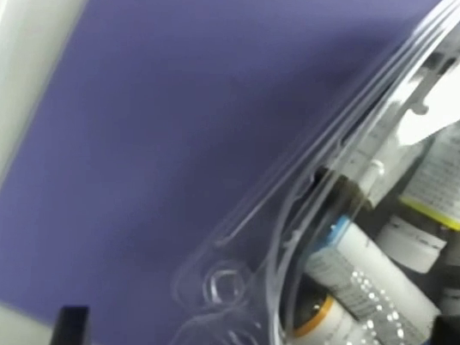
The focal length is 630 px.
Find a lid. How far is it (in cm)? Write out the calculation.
Location: (409, 245)
Endpoints: (381, 231), (436, 259)
Span in the image = √((436 − 381)² + (259 − 231)²) = 62 px
True span ≈ 2.1 cm
Distance from the camera = focal length × true span / span in the image = 630 × 2.1 / 62 = 21.3 cm
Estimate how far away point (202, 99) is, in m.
0.237
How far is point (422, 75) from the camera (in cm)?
22.5
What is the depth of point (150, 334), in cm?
23.9
